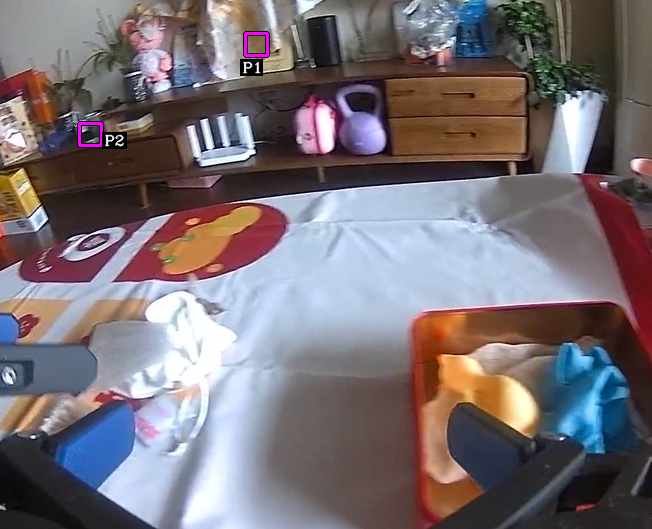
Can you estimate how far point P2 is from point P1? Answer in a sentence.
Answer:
The segment joining point P1 and point P2 has a length of 3 feet.
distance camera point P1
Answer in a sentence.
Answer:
In this image, the depth of point P1 is roughly 6 feet.
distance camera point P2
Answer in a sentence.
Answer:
The distance from the camera to point P2 is 6 feet.
